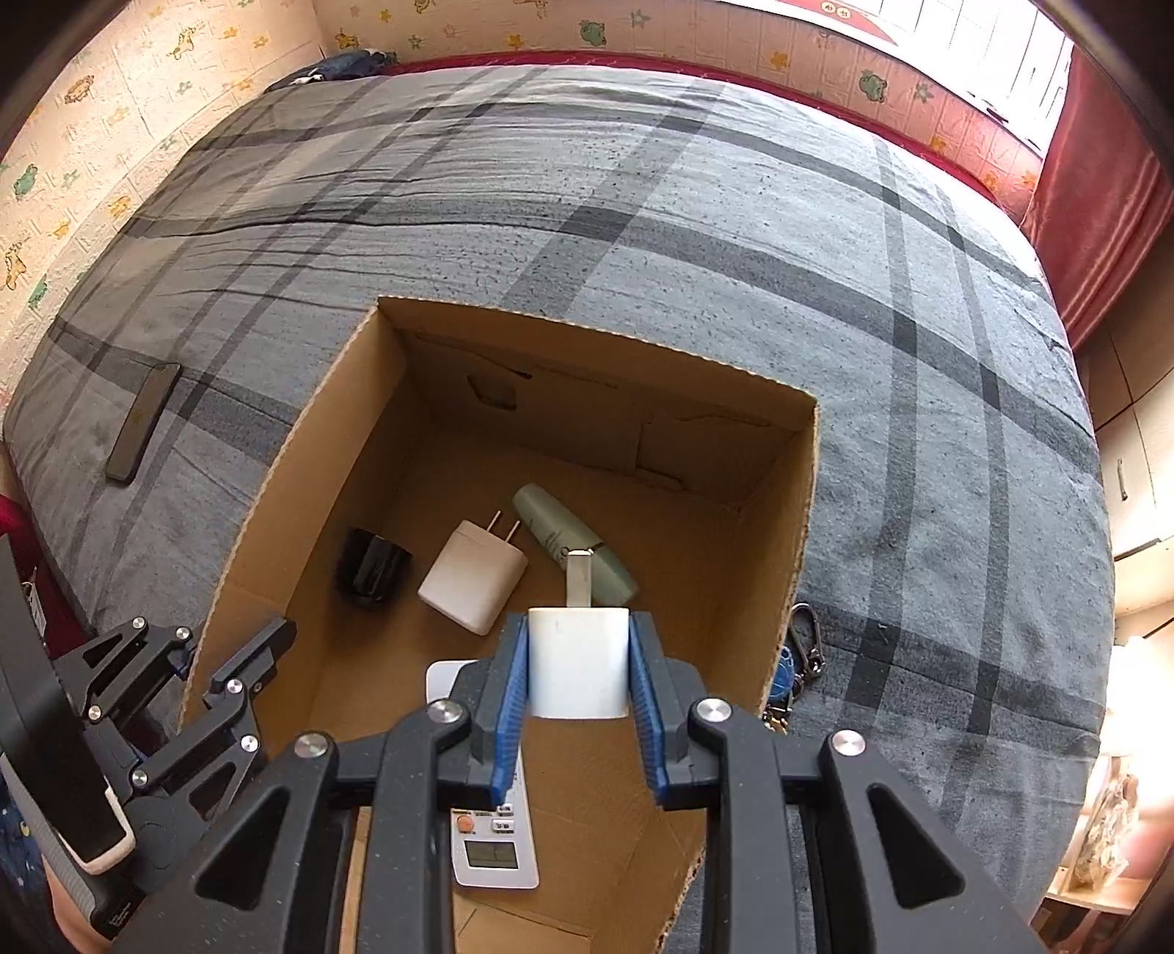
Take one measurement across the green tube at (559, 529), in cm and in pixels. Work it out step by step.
Physical span ≈ 8.7 cm
Edge pixels: (521, 487), (626, 603)
Apparent span = √((626 - 521)² + (603 - 487)²) = 156 px
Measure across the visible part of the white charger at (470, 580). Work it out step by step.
Physical span ≈ 5.0 cm
Edge pixels: (448, 617), (498, 537)
Apparent span = √((498 - 448)² + (617 - 537)²) = 94 px
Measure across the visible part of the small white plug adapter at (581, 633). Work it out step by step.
Physical span ≈ 2.4 cm
Edge pixels: (529, 633), (628, 633)
Apparent span = 628 - 529 = 99 px
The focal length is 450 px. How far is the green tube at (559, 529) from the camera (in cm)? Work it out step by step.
Depth = focal length × physical span / apparent span = 450 × 8.7 / 156 = 25.1 cm
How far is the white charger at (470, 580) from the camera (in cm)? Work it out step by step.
Depth = focal length × physical span / apparent span = 450 × 5.0 / 94 = 23.9 cm
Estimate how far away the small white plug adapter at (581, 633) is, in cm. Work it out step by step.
Depth = focal length × physical span / apparent span = 450 × 2.4 / 99 = 10.9 cm
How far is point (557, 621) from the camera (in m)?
0.106
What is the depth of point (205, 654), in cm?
13.8
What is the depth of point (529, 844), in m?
0.188
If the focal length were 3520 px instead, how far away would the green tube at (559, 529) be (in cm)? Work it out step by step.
Depth = focal length × physical span / apparent span = 3520 × 8.7 / 156 = 196.3 cm
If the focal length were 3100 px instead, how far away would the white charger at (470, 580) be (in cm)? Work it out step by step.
Depth = focal length × physical span / apparent span = 3100 × 5.0 / 94 = 164.9 cm
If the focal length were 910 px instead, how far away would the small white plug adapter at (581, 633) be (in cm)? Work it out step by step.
Depth = focal length × physical span / apparent span = 910 × 2.4 / 99 = 22.1 cm
